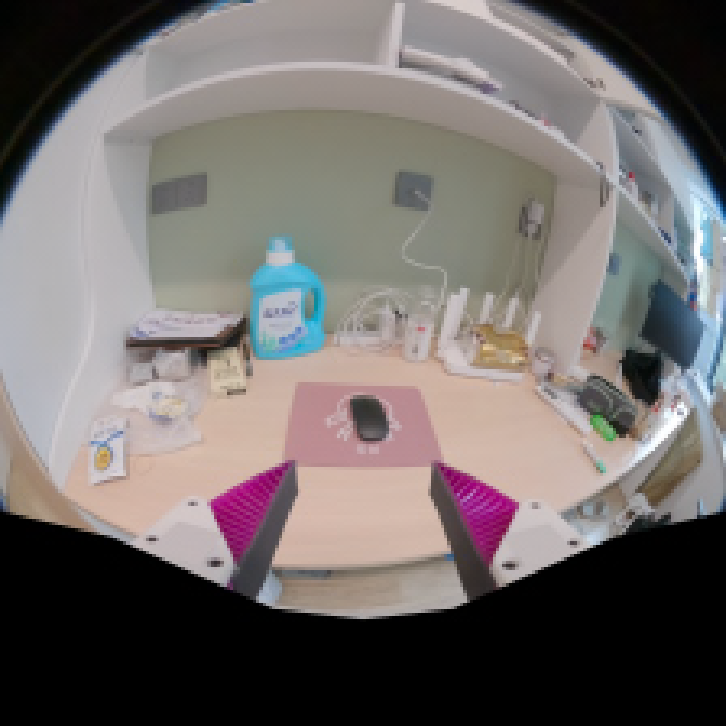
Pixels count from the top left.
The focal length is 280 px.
(1) Does the camera see the surface at (x=503, y=533) from a shorter distance than the surface at (x=500, y=387)?
1: No
2: Yes
Solution: 2
(2) Guess how far the surface at (x=299, y=335) is from the lens.
1: 0.35 m
2: 0.65 m
Solution: 2
(3) Who's closer to the camera, the surface at (x=222, y=328) or the surface at (x=205, y=513)?
1: the surface at (x=205, y=513)
2: the surface at (x=222, y=328)
Solution: 1
(4) How far does the surface at (x=523, y=523) lie from the point of view of this shot?
1: 0.04 m
2: 0.08 m
3: 0.02 m
4: 0.01 m
Solution: 2
(5) Let me know the depth of the surface at (x=432, y=594).
1: 0.77 m
2: 1.38 m
Solution: 1
(6) The surface at (x=500, y=387) to the surface at (x=523, y=523), how far?
1: 0.63 m
2: 1.23 m
Solution: 1
